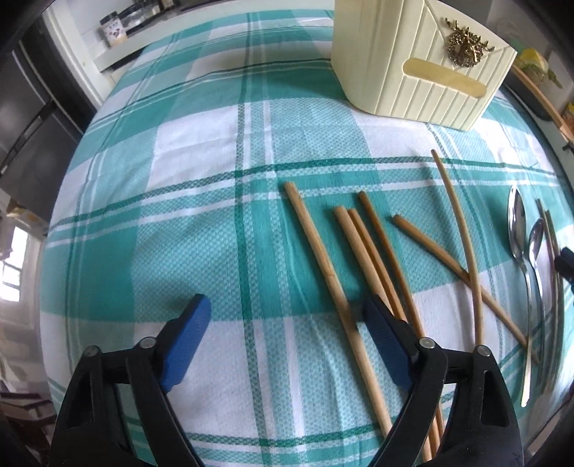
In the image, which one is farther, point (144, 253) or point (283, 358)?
point (144, 253)

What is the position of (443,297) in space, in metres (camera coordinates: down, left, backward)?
(0.038, -0.101, -0.111)

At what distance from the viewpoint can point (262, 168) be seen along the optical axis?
0.486ft

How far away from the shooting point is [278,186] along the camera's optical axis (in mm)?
142

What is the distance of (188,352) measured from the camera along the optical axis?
0.080 metres

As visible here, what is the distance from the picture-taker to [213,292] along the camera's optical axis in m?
0.122

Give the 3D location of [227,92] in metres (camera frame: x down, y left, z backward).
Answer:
(-0.147, 0.058, -0.185)

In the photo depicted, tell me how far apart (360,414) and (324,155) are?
17.1cm

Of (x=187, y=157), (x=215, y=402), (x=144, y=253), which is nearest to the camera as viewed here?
(x=215, y=402)

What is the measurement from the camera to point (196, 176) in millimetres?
150

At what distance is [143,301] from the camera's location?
120 mm

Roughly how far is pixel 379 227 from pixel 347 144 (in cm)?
7.1

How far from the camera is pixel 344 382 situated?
3.93 inches

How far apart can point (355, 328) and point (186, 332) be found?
0.085 m

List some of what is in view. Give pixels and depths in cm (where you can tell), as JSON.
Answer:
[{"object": "cream ribbed holder", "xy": [416, 60]}, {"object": "teal checked tablecloth", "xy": [201, 179], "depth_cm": 14.8}, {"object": "dark fridge", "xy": [28, 119]}]

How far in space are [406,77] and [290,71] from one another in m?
0.130

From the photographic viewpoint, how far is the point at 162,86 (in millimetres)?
211

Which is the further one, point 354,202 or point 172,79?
point 172,79
